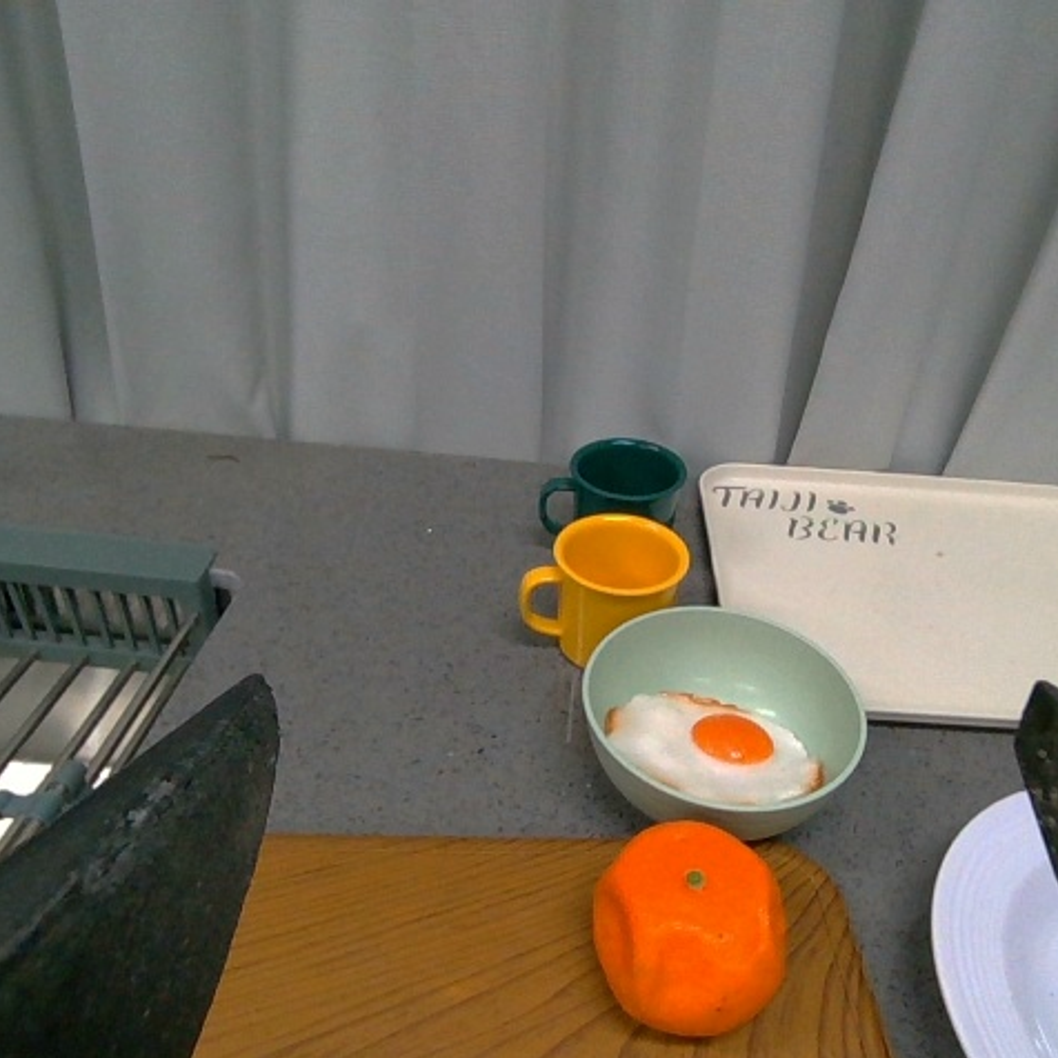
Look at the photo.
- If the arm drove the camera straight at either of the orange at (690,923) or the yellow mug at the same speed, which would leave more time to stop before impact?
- the yellow mug
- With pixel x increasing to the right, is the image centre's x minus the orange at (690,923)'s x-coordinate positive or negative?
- negative
